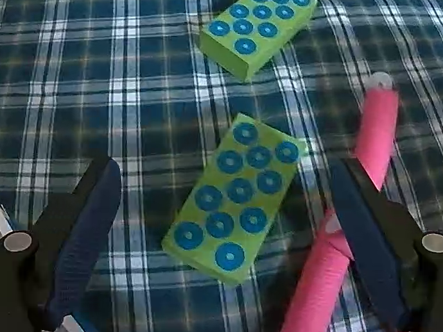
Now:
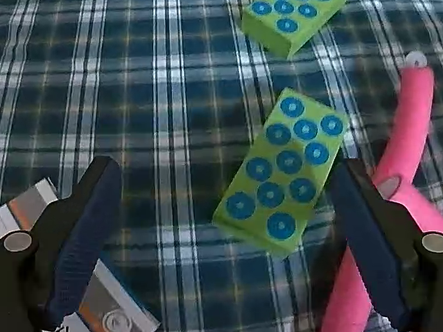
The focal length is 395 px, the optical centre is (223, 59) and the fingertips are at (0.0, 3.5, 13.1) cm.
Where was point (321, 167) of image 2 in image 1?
[273, 196]
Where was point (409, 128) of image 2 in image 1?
[373, 150]
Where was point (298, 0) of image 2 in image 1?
[258, 19]
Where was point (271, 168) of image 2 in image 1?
[221, 197]
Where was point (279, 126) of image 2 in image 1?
[231, 153]
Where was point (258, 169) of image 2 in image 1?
[207, 198]
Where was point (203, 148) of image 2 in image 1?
[157, 174]
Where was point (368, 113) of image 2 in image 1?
[329, 135]
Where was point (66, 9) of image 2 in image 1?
[27, 29]
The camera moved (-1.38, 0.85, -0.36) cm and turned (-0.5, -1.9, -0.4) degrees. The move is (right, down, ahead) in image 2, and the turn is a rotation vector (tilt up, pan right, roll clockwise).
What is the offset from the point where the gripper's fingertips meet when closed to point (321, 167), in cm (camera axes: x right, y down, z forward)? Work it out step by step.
In image 1: (273, 196)
Lens distortion: small
With the camera's turn undone = (273, 196) rotated by (0.5, 1.9, 0.4) degrees = (285, 193)
Disparity in x = 285 - 321 = -36 px
Pixels from centre = 285 - 223 = 62 px
Depth = (focal length × move right - pixels from centre × move ahead) / disparity = (395 × (-1.38) - 62 × (-0.36)) / (-36) = (-545.1 - (-22.32)) / (-36) = -522.78 / (-36) = 14.5 cm
Right of the camera ≈ 3.8 cm
Down from the camera ≈ 4.2 cm
Offset = (right, down, depth) - fingertips = (3.8, 4.2, 14.5) - (0.0, 3.5, 13.1) = (3.8, 0.7, 1.4) cm
Between the fingers? maybe
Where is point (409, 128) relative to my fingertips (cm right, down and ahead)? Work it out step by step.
In image 1: (373, 150)
Lens distortion: too large to triangulate
Depth by eye ≈ 14.6 cm
Right of the camera ≈ 7.5 cm
Down from the camera ≈ 2.8 cm
Offset = (right, down, depth) - fingertips = (7.5, 2.8, 14.6) - (0.0, 3.5, 13.1) = (7.5, -0.7, 1.5) cm
Between the fingers? no
